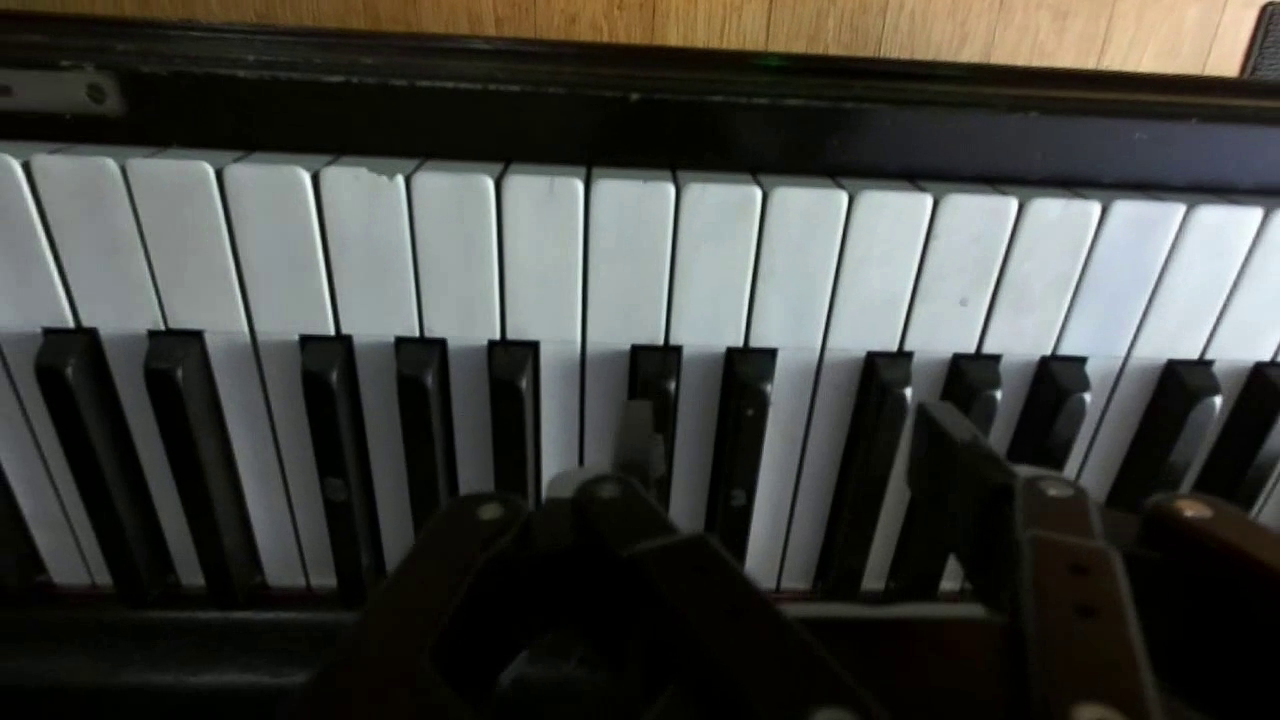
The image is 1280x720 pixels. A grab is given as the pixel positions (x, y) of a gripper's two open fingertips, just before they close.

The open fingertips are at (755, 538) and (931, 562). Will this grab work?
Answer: No

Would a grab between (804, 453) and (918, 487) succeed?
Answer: Yes

